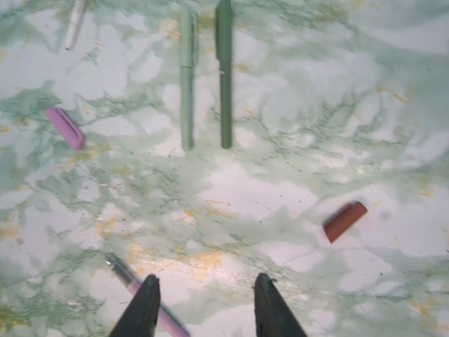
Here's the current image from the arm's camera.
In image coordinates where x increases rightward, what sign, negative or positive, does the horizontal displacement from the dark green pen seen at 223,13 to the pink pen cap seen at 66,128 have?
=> Negative
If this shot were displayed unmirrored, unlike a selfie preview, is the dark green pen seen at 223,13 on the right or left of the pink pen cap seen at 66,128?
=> Right
